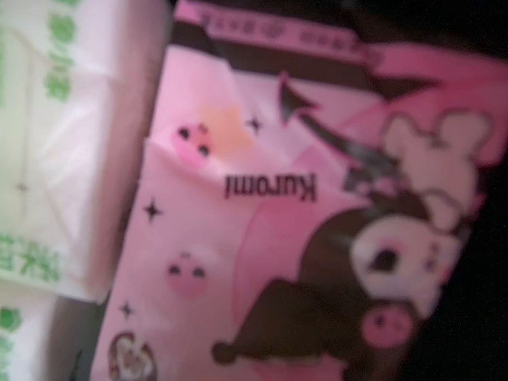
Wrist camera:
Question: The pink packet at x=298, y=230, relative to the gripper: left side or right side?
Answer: right

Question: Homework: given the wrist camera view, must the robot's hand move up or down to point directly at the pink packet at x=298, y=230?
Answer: up

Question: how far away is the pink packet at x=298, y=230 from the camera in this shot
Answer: about 4.6 centimetres

